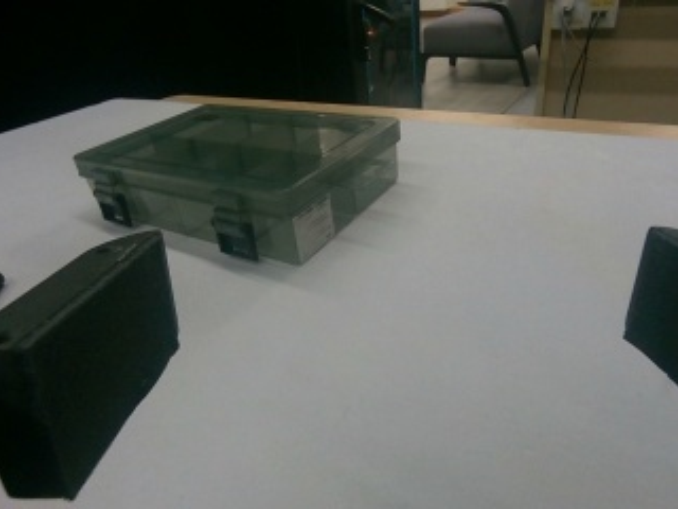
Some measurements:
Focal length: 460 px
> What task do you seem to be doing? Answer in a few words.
Possibly reaching for a plastic case
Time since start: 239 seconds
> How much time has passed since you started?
239 seconds have passed since the start.
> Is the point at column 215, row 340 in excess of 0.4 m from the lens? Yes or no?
no
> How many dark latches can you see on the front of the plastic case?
There are two latches on the front of the case.
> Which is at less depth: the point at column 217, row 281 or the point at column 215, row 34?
point at column 217, row 281
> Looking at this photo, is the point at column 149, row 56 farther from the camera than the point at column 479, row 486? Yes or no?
yes
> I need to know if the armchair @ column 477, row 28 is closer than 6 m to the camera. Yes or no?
yes
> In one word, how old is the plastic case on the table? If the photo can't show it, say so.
Unknown
